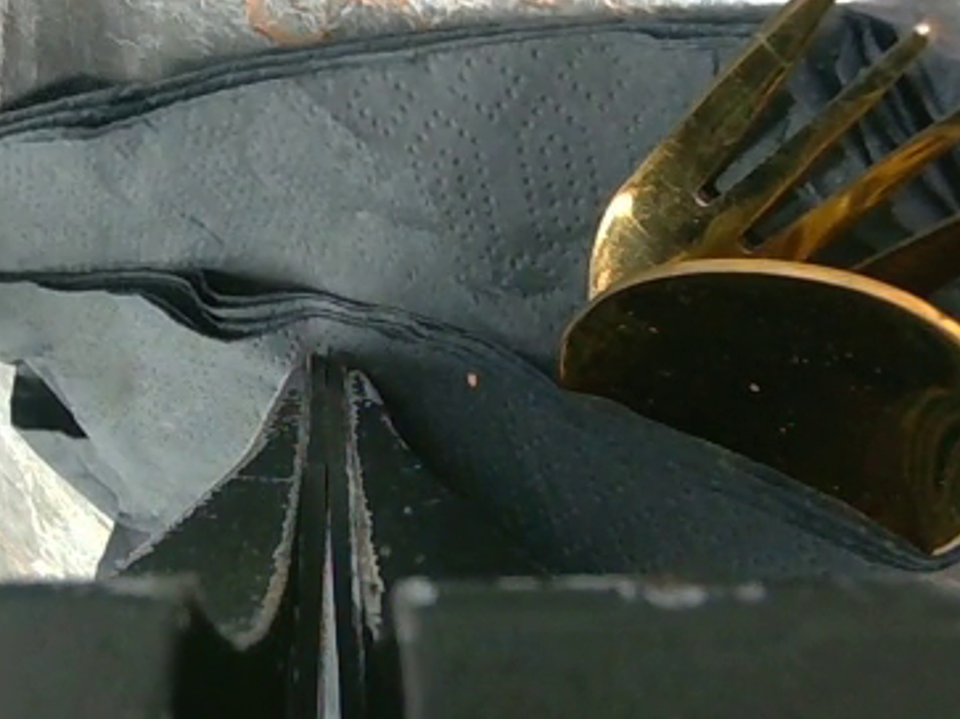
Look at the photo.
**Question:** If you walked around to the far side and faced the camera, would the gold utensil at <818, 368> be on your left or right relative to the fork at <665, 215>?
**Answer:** left

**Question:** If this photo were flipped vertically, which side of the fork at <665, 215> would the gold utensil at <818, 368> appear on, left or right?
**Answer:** right

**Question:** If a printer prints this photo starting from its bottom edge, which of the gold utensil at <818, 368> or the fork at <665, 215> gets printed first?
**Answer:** the gold utensil

